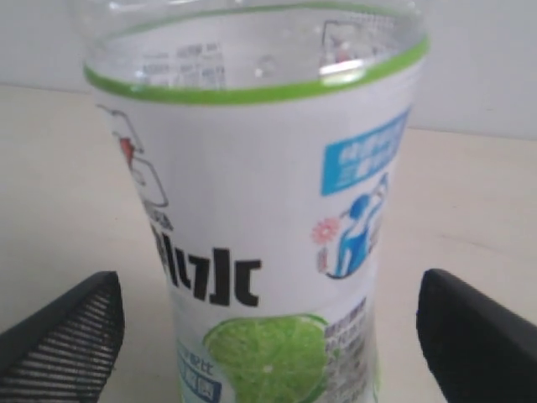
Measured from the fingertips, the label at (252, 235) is 40 millimeters away.
